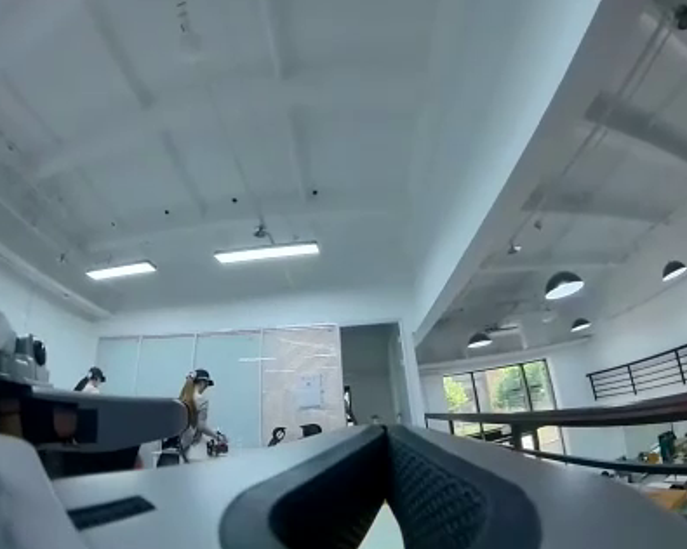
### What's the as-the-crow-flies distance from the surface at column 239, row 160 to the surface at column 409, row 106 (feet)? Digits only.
6.3

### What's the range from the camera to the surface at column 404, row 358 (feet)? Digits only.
11.2

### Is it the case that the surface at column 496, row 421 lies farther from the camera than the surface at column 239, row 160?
No.

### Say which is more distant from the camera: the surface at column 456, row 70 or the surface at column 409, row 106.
surface at column 409, row 106

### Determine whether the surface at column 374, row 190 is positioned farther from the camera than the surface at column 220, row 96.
Yes.

